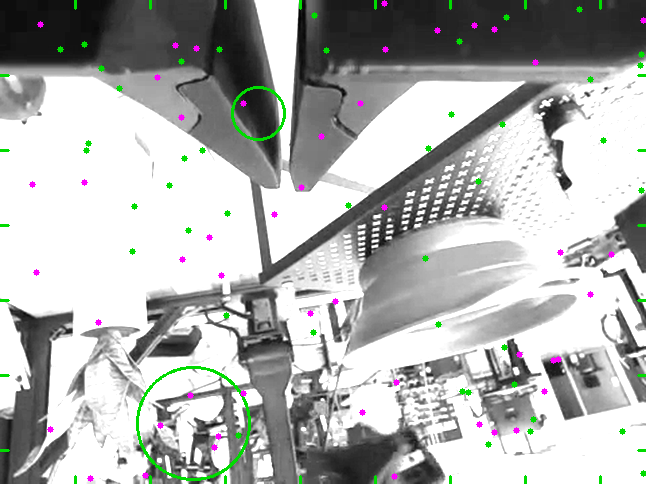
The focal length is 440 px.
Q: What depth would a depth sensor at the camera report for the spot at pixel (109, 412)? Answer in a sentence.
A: Looking through the camera, the spot at pixel (109, 412) is about 553 millimetres away.
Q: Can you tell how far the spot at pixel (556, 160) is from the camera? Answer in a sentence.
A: The distance between the camera and the spot at pixel (556, 160) comes out to 281 millimetres.
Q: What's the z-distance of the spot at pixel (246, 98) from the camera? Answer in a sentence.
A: The distance between the camera and the spot at pixel (246, 98) comes out to 75 millimetres.
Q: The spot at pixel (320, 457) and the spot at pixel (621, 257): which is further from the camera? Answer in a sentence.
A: Comparing how far the spot at pixel (320, 457) and the spot at pixel (621, 257) are from the camera, the farther is the spot at pixel (621, 257).
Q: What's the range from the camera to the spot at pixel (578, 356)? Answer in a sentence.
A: The distance between the camera and the spot at pixel (578, 356) comes out to 4198 millimetres.
